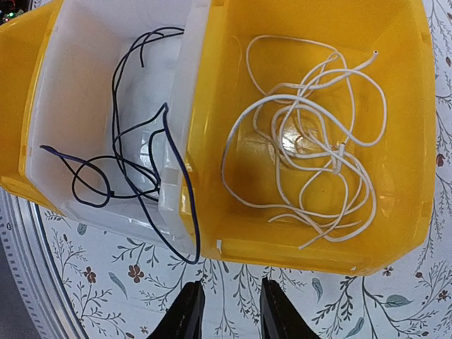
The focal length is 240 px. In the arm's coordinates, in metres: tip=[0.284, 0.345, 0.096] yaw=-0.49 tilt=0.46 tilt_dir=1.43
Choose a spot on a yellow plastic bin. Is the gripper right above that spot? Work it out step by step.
Yellow plastic bin: at (237, 233)
Where the gripper would land: (242, 254)
Error right in the picture: about -0.004 m
Error up in the picture: about 0.012 m
Picture right, in the arm's axes = (cos(yaw), sin(yaw)) = (cos(-0.49), sin(-0.49)) = (0.882, -0.471)
Picture up, in the arm's axes = (-sin(yaw), cos(yaw)) = (0.471, 0.882)
Move = error right * picture right + error up * picture up = -0.004 * (0.882, -0.471) + 0.012 * (0.471, 0.882) = (0.002, 0.012) m
Goal = tip + move = (0.284, 0.345) + (0.002, 0.012) = (0.286, 0.357) m
Length of the move = sqrt(0.002^2 + 0.012^2) = 0.012 m
Lined up (within 0.02 m)? 0.012 < 0.02, so yes
